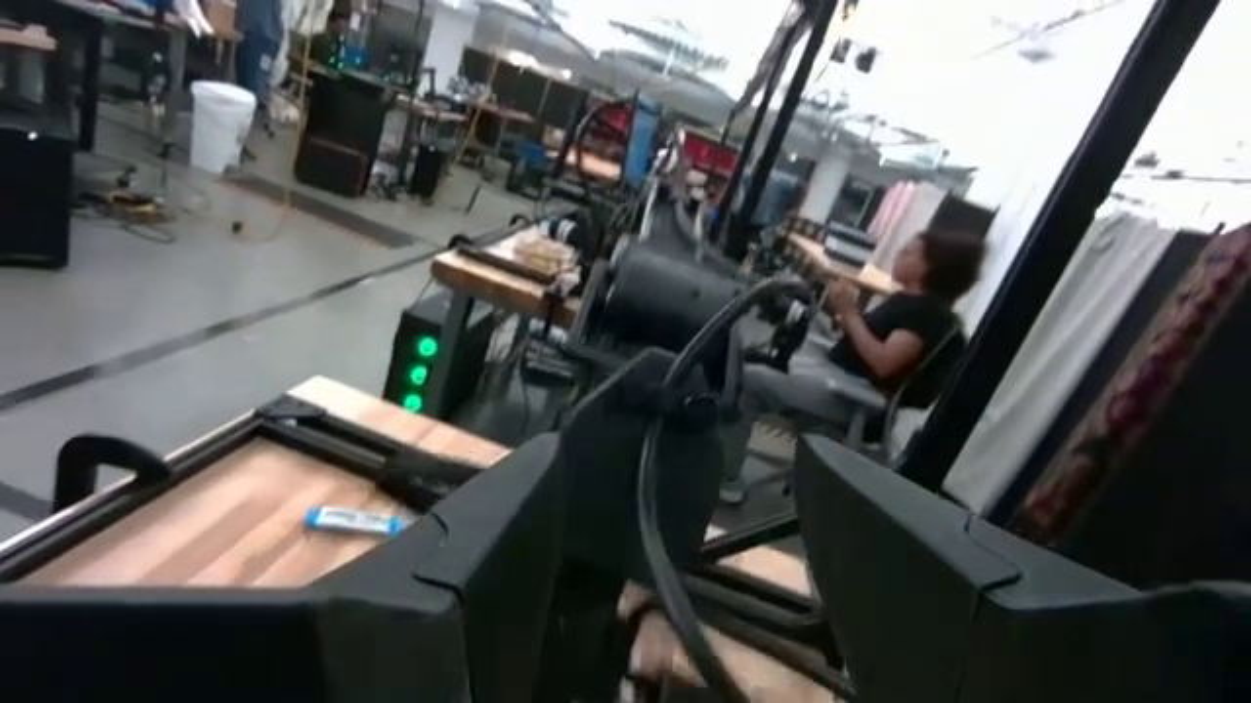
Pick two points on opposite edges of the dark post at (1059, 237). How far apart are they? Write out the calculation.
Real size ≈ 4.5 cm
Edge pixels: (1034, 222), (1076, 247)
Size in the image = sqrt((1076 - 1034)^2 + (247 - 222)^2) = 49 px
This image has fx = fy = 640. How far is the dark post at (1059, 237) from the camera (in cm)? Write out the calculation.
Depth = focal length * real size / size in the image = 640 * 4.5 / 49 = 58.8 cm
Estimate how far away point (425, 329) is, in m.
2.304
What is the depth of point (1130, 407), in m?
2.312
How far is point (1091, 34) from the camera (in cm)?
433.1
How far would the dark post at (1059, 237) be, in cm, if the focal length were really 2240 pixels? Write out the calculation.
Depth = focal length * real size / size in the image = 2240 * 4.5 / 49 = 205.7 cm
